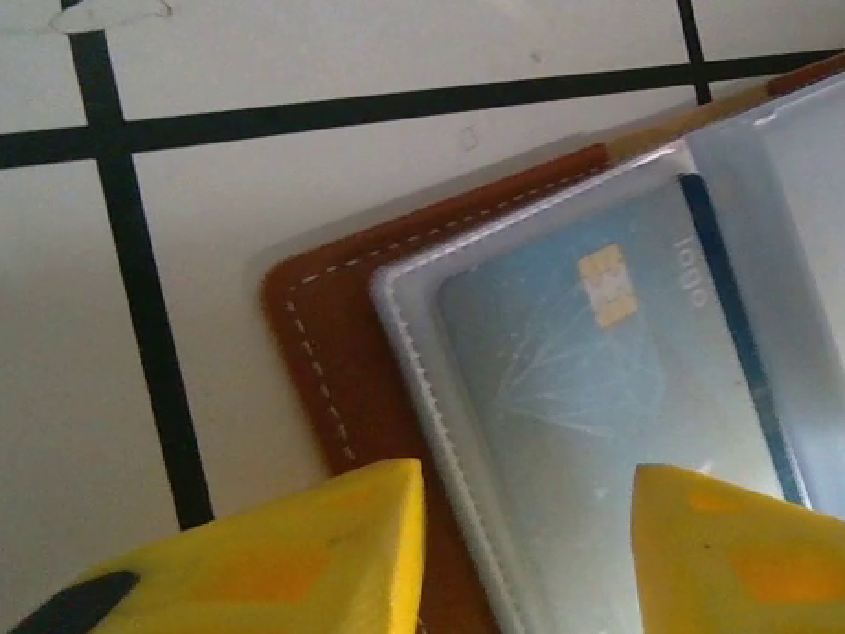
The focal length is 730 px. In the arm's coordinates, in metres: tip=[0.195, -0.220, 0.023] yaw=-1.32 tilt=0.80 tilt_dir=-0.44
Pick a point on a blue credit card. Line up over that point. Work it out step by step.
Blue credit card: at (601, 359)
Going straight down, the gripper lands at: (502, 490)
Offset right in the image ≈ 0.016 m
Offset up in the image ≈ 0.018 m
Image right, in the arm's axes = (cos(yaw), sin(yaw)) = (cos(-1.32), sin(-1.32)) = (0.248, -0.969)
Image up, in the arm's axes = (-sin(yaw), cos(yaw)) = (0.969, 0.248)
Move = offset right · image right + offset up · image up = 0.016 · (0.248, -0.969) + 0.018 · (0.969, 0.248) = (0.021, -0.011) m
Goal = tip + move = (0.195, -0.220) + (0.021, -0.011) = (0.216, -0.231) m
Distance to move = √(0.021² + (-0.011)²) = 0.024 m
Lined up to begin with (within 0.02 m)? 0.024 ≥ 0.02, so no
